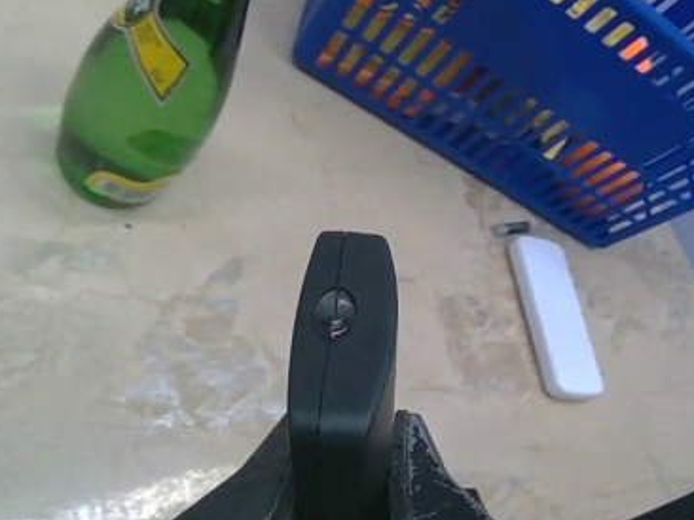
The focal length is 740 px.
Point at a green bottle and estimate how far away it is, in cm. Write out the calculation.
Pixel: (152, 76)
Endpoints: (119, 11), (234, 69)
Size in pixels = √((234 − 119)² + (69 − 11)²) = 129 px
True size ≈ 5.3 cm
Distance from the camera = focal length × true size / size in pixels = 740 × 5.3 / 129 = 30.4 cm
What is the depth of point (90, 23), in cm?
44.3
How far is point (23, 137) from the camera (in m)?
0.385
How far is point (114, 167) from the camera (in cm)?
36.2
